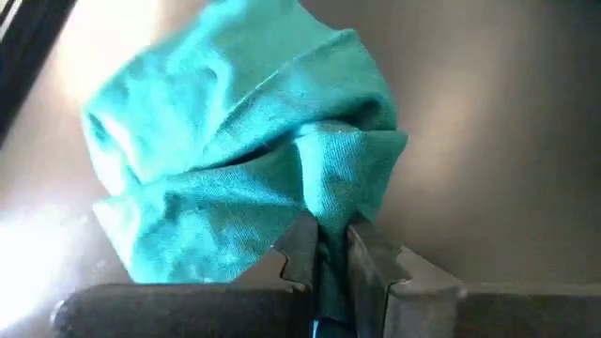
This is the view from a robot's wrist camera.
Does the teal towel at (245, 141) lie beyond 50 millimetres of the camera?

yes

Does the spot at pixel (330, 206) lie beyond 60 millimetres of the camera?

yes

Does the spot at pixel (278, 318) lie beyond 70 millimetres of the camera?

no

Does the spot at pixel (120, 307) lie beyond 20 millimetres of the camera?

yes

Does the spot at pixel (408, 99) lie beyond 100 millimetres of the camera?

yes

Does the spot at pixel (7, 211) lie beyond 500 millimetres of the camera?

no

